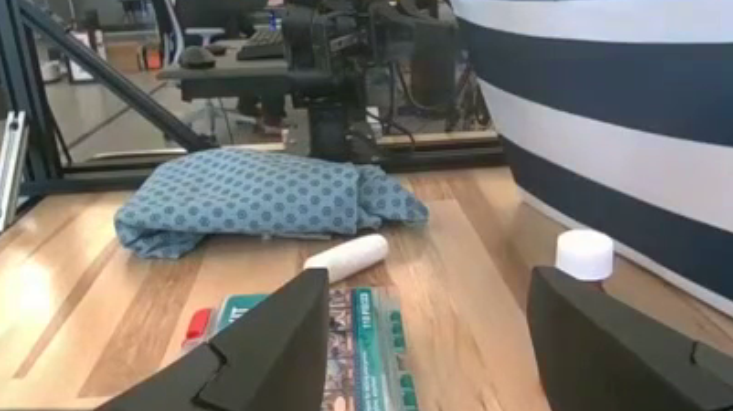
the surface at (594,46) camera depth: 398 millimeters.
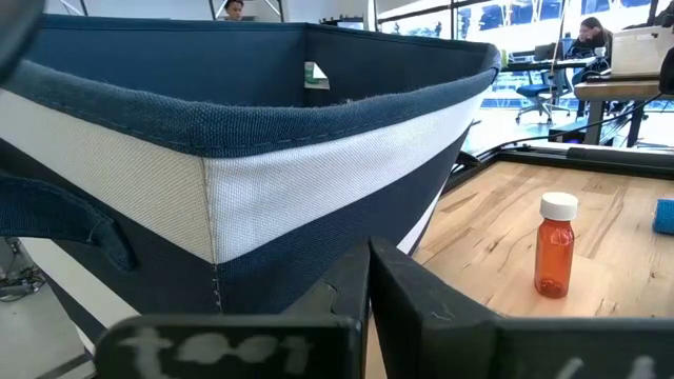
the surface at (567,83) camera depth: 3262 millimeters.
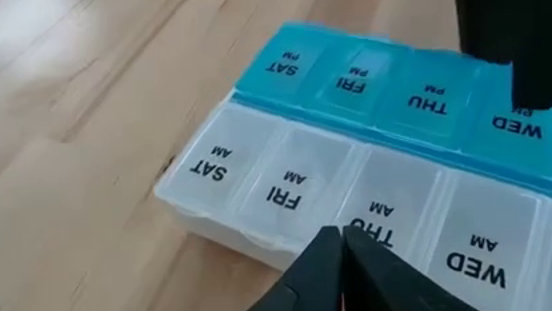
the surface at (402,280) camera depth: 73 millimeters.
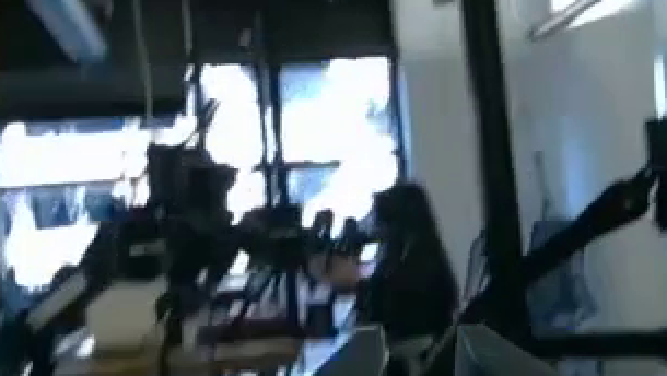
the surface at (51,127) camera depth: 4221 millimeters.
